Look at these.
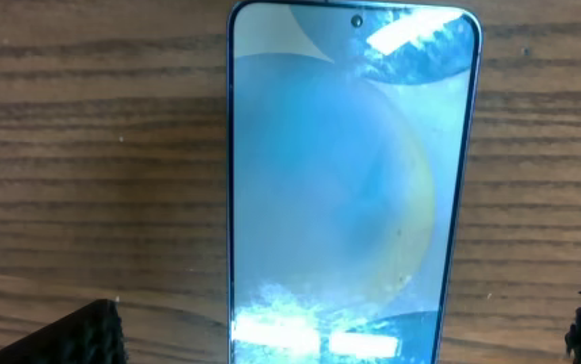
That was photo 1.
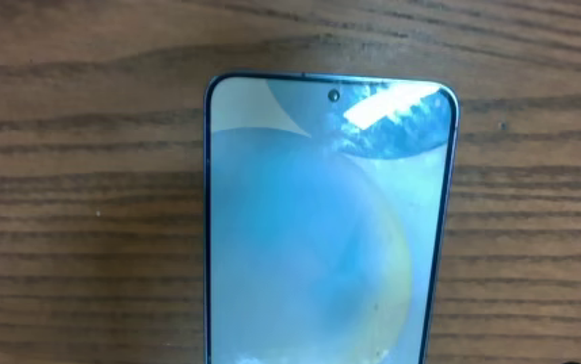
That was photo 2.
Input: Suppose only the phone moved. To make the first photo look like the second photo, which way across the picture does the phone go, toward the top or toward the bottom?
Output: Toward the bottom.
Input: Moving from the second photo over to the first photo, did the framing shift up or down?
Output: Down.
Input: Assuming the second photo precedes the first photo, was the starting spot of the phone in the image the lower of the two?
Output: Yes.
